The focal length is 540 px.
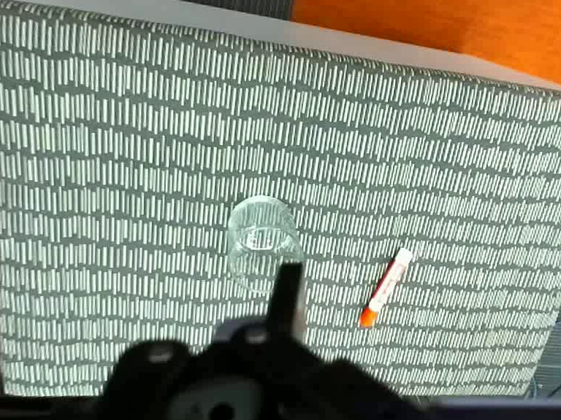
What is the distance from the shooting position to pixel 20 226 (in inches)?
24.99

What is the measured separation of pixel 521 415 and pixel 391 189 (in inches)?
22.47

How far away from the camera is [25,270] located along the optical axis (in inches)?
25.88

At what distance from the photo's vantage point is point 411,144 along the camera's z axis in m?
0.621

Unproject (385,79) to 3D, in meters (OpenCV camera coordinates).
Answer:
(0.116, -0.144, 0.586)

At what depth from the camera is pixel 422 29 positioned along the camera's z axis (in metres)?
1.092

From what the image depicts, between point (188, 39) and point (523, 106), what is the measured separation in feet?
1.263

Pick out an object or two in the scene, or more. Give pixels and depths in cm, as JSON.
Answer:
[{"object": "marker", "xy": [387, 284], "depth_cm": 68.7}, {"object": "table", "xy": [343, 176], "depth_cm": 63.7}]

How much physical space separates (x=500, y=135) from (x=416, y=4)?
553mm

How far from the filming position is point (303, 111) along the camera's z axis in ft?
1.961

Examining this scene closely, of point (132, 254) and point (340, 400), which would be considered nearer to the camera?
point (340, 400)

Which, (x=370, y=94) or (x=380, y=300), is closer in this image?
(x=370, y=94)

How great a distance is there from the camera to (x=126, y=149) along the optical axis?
0.608 metres

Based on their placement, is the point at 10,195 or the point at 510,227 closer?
the point at 10,195

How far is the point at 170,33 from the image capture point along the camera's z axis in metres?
0.564

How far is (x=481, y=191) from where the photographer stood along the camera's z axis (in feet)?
2.146

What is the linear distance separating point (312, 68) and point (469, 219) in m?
0.287

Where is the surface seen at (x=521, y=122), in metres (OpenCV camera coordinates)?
(0.289, -0.106, 0.619)
